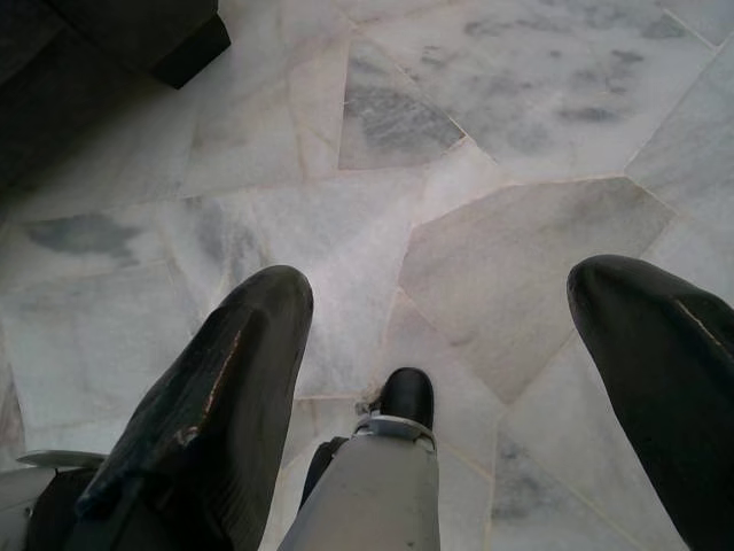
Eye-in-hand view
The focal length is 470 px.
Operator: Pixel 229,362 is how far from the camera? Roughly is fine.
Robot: 63 mm
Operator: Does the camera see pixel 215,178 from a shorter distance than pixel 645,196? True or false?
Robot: false
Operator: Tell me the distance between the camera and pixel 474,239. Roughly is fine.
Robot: 654 mm
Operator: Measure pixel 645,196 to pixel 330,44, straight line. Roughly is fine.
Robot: 522 mm
